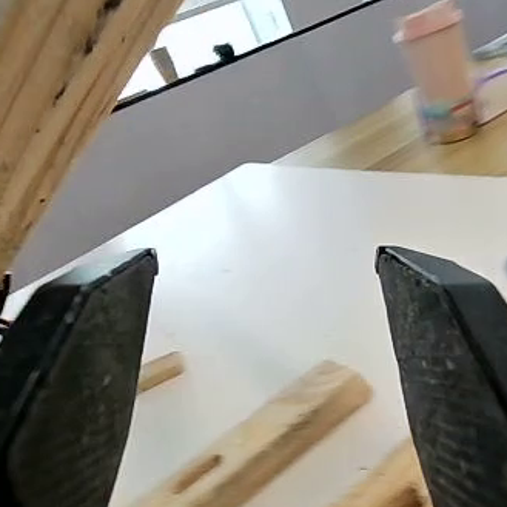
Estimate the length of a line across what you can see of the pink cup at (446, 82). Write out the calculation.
True span ≈ 17.8 cm
Edges: (422, 10), (465, 136)
Span in pixels = √((465 − 422)² + (136 − 10)²) = 133 px
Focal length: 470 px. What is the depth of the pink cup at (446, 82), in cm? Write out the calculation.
Depth = focal length × true span / span in pixels = 470 × 17.8 / 133 = 62.9 cm
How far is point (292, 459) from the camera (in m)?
0.269
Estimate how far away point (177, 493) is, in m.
0.268
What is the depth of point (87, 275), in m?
0.079
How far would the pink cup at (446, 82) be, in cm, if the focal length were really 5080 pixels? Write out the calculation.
Depth = focal length × true span / span in pixels = 5080 × 17.8 / 133 = 679.9 cm
